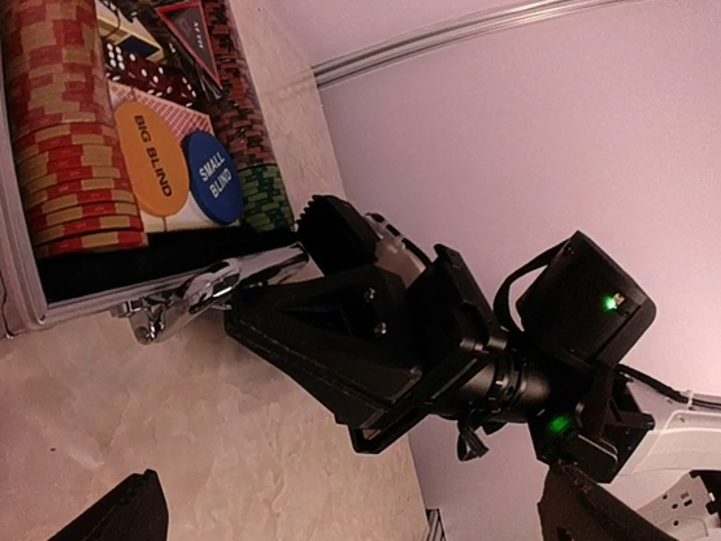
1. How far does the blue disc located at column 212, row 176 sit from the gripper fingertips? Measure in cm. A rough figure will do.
~16cm.
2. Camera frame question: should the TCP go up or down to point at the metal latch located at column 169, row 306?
Up.
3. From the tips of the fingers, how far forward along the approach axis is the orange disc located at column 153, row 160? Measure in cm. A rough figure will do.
~11cm.
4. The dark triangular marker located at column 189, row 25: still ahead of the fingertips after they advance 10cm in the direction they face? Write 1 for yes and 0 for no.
1
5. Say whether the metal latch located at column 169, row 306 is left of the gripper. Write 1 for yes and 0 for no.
1
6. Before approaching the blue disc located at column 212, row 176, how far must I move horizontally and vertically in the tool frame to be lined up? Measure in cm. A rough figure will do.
6cm left and 4cm up.
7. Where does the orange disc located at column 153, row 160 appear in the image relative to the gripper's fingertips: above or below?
Above.
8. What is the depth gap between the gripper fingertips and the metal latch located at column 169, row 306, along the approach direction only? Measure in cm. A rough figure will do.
~7cm.
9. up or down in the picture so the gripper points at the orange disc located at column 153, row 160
Up.
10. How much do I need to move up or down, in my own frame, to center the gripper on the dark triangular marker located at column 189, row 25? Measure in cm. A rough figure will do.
11cm up.
